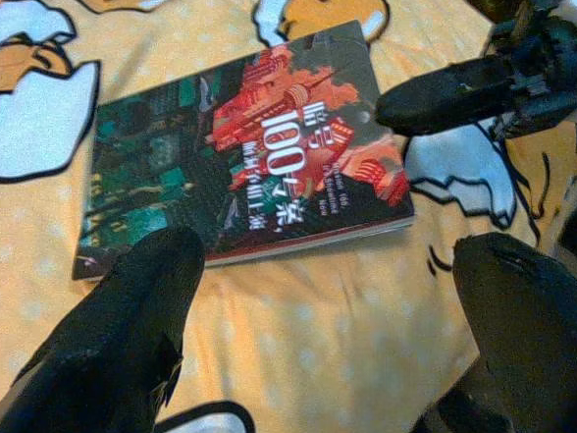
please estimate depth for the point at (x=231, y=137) Estimated at 0.268 metres.
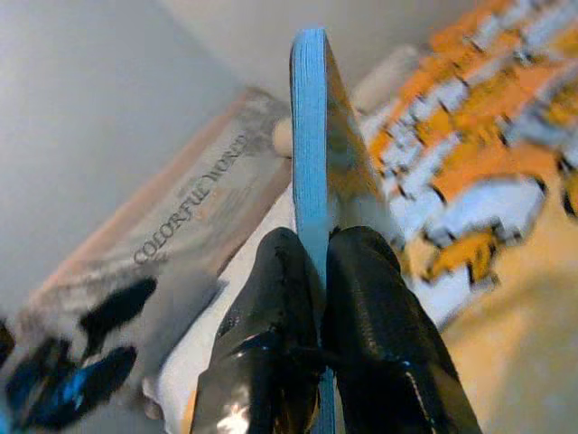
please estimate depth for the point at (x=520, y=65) Estimated at 0.627 metres.
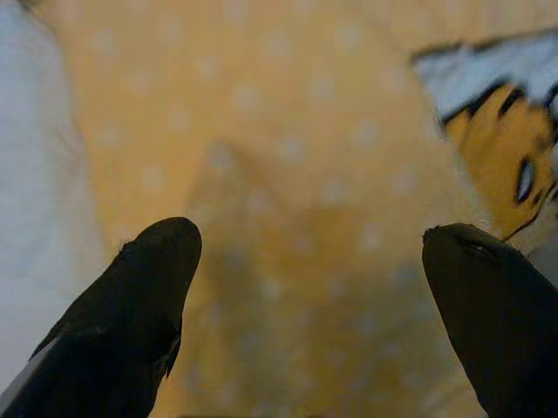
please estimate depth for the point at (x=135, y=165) Estimated at 0.165 metres.
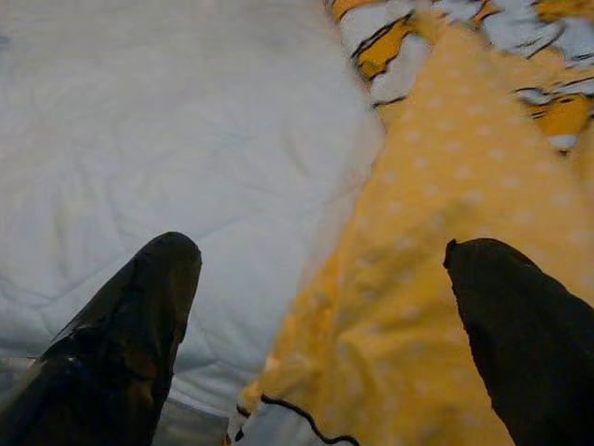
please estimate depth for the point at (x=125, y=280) Estimated at 0.073 metres.
